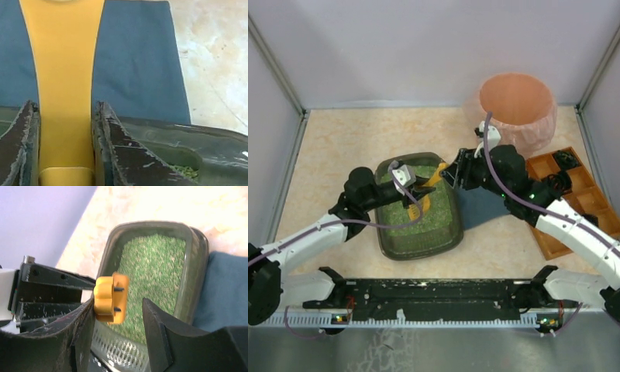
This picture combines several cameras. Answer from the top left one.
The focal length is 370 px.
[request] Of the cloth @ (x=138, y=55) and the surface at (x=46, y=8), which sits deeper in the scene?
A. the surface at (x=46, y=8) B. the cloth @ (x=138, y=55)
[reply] B.
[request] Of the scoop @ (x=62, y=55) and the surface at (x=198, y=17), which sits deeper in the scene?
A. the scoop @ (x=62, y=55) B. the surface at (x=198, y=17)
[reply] B.
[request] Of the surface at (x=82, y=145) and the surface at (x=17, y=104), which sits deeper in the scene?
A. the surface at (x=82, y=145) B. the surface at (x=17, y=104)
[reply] B.
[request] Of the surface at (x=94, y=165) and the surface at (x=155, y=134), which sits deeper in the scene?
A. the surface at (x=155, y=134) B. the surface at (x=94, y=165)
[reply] A.
